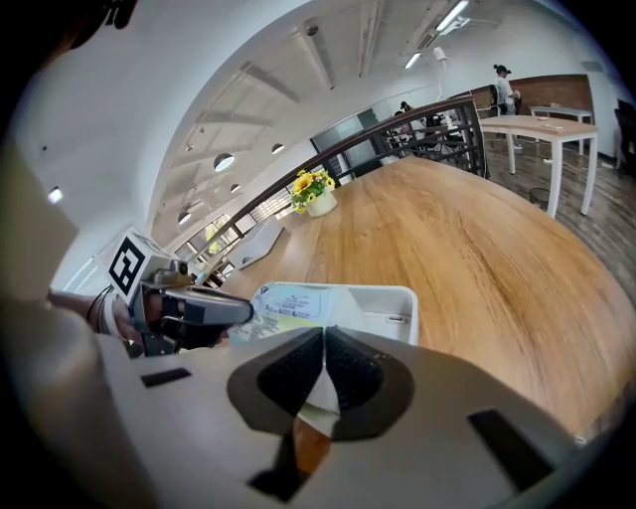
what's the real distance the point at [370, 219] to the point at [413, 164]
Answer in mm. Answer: 423 mm
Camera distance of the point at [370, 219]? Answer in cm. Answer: 36.4 cm
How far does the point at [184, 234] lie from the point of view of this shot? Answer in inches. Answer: 176.7 in
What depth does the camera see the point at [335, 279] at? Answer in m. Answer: 0.266 m
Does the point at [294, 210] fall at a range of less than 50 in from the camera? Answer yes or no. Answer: Yes
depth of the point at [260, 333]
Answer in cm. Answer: 14.6 cm
